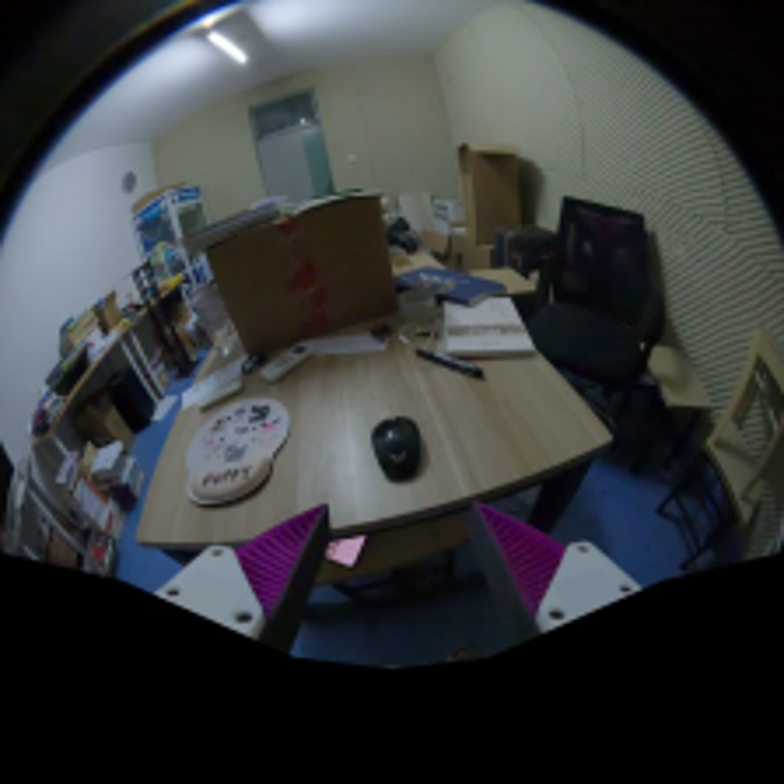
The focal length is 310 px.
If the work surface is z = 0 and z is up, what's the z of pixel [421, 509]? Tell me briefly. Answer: Its height is 0.0 cm.
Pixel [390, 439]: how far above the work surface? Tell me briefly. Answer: It's 3.8 cm up.
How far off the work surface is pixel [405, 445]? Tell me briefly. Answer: Its height is 3.4 cm.
